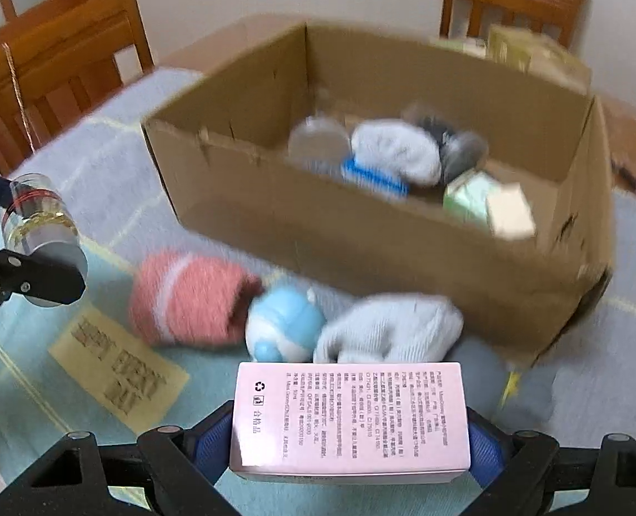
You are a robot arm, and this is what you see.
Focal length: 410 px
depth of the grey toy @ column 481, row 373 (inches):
8
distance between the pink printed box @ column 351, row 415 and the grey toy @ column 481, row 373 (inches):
4
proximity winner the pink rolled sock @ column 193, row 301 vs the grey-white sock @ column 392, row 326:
grey-white sock
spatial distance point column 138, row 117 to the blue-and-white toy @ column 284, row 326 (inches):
16
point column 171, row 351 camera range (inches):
10
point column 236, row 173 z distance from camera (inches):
9
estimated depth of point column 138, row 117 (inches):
19
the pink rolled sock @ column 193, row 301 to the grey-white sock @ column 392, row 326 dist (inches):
5
